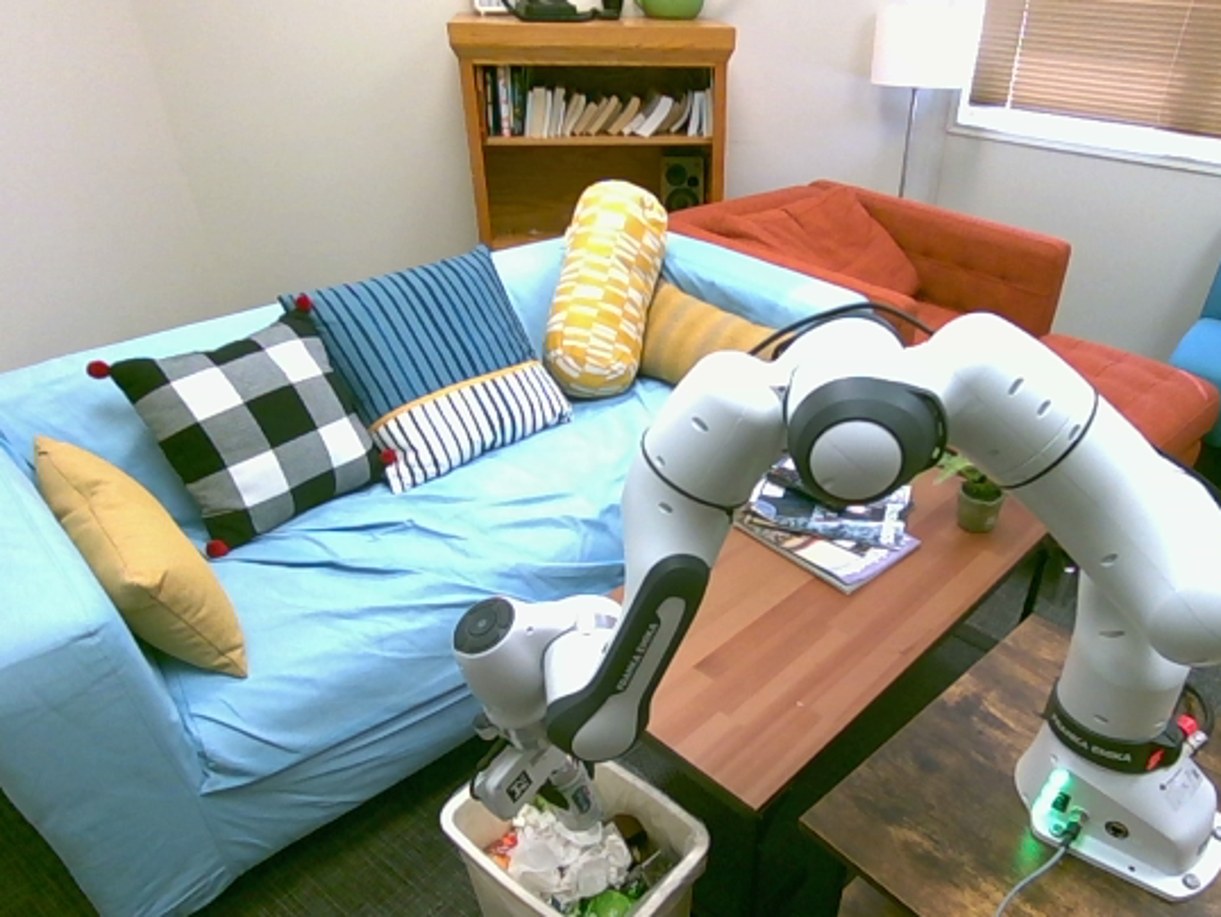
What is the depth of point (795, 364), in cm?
77.2
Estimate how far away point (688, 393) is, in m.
0.771
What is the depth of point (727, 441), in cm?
76.3
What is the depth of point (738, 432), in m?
0.759
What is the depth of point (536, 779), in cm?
103.9
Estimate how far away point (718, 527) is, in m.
0.812
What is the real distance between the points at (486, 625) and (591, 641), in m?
0.104
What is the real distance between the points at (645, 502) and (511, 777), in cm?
39.0
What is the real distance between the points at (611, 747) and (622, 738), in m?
0.015
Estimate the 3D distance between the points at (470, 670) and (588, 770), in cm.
29.9
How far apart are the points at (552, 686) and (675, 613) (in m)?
0.167
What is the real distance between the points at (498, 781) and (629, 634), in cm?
29.0
